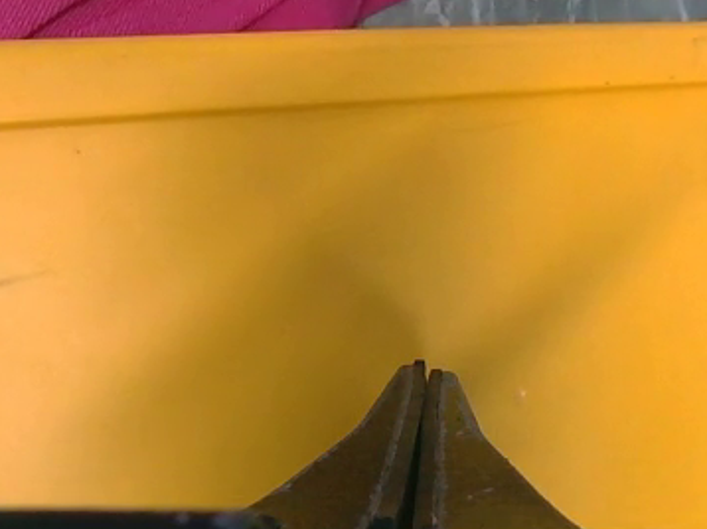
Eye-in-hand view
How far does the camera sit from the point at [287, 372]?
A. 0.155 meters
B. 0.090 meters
A
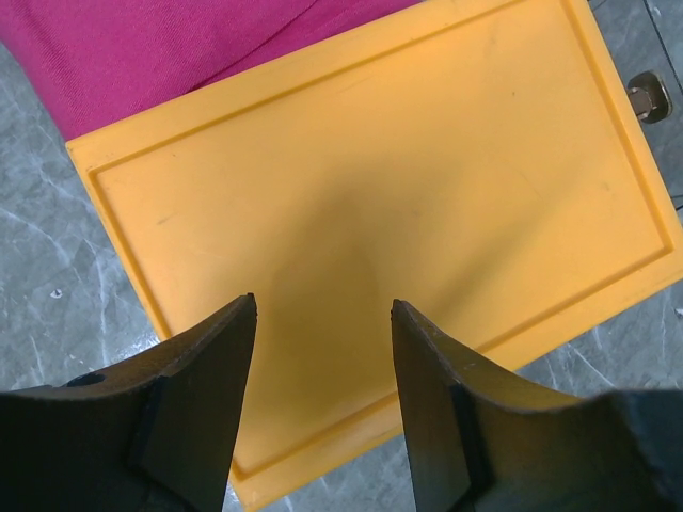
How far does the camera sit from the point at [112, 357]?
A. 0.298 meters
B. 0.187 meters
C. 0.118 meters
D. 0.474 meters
A
